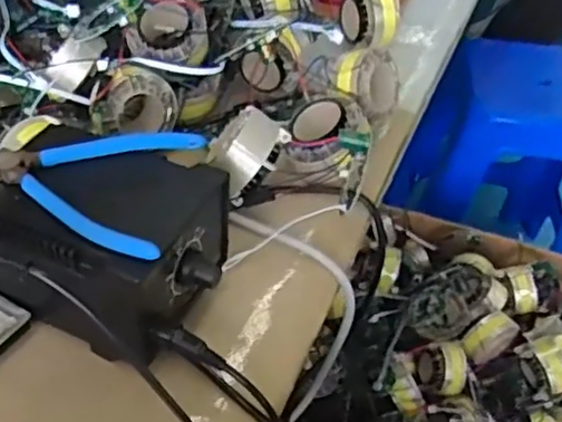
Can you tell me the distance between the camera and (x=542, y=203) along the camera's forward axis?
173.2 centimetres

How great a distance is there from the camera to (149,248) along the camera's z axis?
1.193 feet

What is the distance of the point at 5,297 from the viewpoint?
422 mm

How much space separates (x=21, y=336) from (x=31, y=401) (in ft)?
0.171

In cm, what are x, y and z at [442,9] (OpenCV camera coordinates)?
(19.6, -25.0, 95.4)

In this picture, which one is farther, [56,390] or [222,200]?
[222,200]

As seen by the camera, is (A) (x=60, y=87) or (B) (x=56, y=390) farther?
(A) (x=60, y=87)

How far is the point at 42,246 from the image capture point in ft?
1.240

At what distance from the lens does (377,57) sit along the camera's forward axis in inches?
23.75

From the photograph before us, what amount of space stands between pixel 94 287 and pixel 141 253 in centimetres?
3.9

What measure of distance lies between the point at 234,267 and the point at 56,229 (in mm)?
147

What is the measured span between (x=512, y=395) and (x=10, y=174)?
2.258 feet

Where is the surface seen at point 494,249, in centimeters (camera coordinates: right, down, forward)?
(31.3, 6.5, 107.9)

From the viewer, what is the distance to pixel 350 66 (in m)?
0.592

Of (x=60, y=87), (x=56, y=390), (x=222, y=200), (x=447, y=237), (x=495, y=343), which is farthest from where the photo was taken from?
(x=447, y=237)

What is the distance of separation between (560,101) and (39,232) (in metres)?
1.238

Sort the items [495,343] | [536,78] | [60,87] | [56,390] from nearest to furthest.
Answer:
[56,390] → [60,87] → [495,343] → [536,78]

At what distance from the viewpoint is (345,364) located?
870 mm

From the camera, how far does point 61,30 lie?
0.551 m

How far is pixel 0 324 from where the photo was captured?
15.98 inches

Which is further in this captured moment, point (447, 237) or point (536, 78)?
point (536, 78)

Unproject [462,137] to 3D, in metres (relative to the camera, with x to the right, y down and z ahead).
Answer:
(0.336, -0.131, 1.401)

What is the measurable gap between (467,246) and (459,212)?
35.1cm
